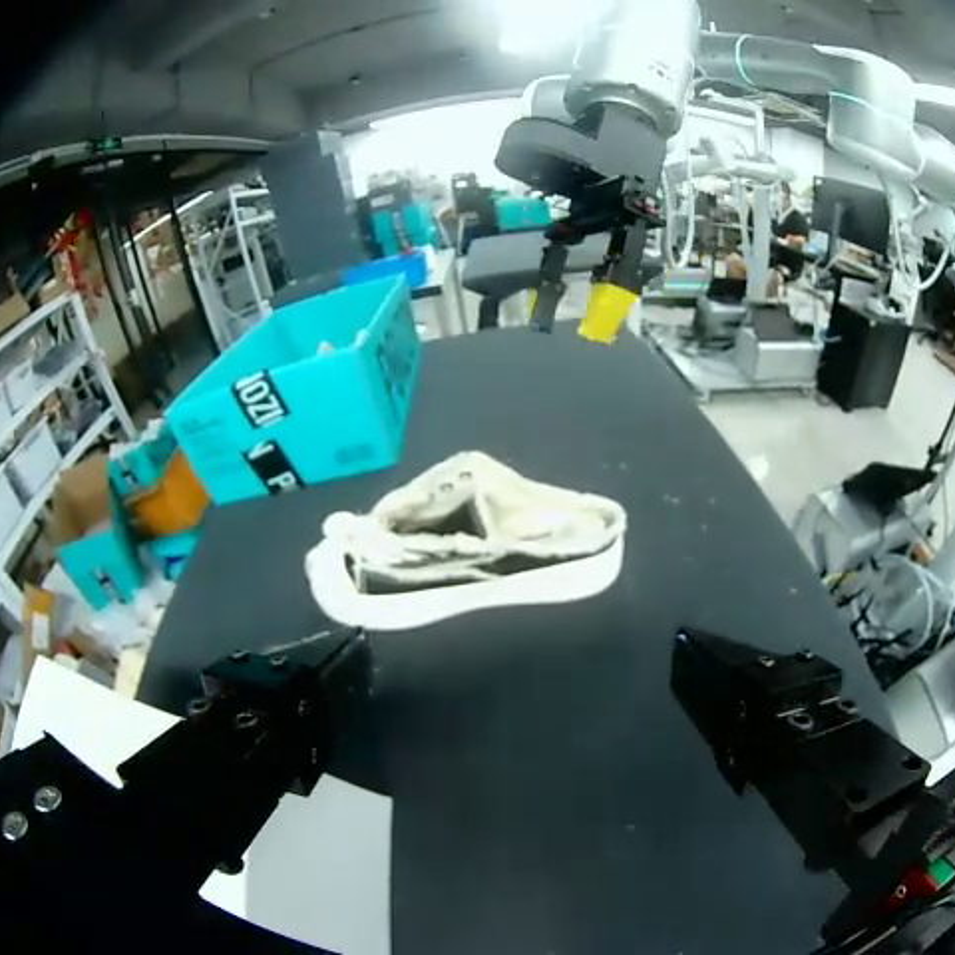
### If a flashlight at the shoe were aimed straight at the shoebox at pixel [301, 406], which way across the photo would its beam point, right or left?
left

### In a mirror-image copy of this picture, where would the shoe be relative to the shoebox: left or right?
left

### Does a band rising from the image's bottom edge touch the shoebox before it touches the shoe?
no

